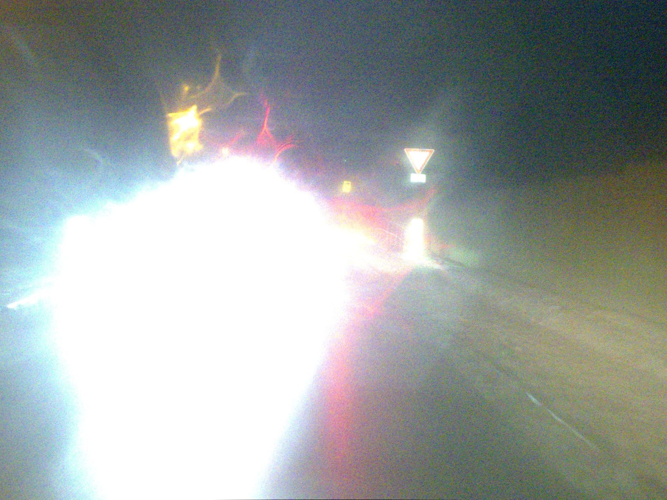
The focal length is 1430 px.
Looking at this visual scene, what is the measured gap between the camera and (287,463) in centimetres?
886

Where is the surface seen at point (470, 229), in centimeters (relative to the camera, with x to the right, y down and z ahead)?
(387, -58, 4032)

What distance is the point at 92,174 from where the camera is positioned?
4012 cm

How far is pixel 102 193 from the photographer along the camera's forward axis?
131 ft

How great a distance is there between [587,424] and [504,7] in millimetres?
42947

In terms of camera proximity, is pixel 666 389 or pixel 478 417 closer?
pixel 478 417

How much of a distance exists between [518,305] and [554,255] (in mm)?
4312

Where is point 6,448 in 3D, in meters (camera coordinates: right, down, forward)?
(-2.12, 1.28, 9.29)

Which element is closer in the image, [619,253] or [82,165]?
[619,253]

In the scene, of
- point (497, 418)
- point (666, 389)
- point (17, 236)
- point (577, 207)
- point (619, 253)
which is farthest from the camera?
point (17, 236)

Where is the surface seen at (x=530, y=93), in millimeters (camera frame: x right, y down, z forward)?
(7355, -5774, 53196)

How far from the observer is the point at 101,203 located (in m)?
40.2

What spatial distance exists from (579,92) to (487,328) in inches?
1274

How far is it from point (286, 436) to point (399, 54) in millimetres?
30918

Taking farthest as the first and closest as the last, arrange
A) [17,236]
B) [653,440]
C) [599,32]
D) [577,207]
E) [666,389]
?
[599,32]
[17,236]
[577,207]
[666,389]
[653,440]

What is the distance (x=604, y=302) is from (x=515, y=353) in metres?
7.27

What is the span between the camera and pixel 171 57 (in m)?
68.5

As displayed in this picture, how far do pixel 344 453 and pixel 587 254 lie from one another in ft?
47.8

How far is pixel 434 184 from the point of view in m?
40.4

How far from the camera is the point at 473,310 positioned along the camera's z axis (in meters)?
21.6

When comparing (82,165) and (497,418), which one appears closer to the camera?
(497,418)

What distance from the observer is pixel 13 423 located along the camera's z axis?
10.4 meters

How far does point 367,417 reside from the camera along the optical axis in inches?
431
